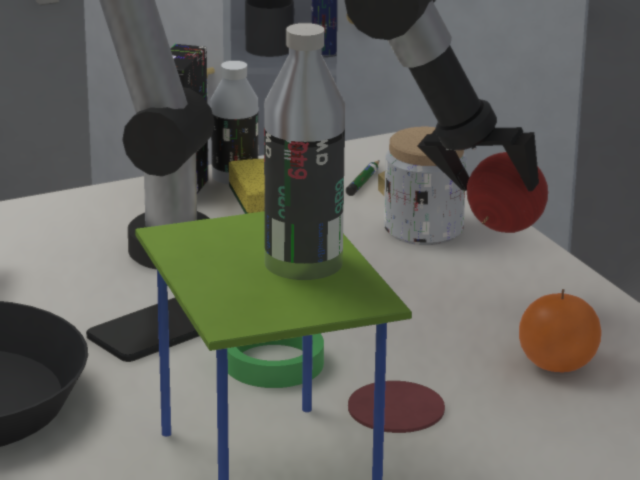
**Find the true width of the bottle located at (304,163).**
0.06m.

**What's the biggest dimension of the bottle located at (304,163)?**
0.21m.

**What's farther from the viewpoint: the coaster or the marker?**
The marker.

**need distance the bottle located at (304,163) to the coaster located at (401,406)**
0.34m.

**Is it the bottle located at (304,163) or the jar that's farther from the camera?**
The jar.

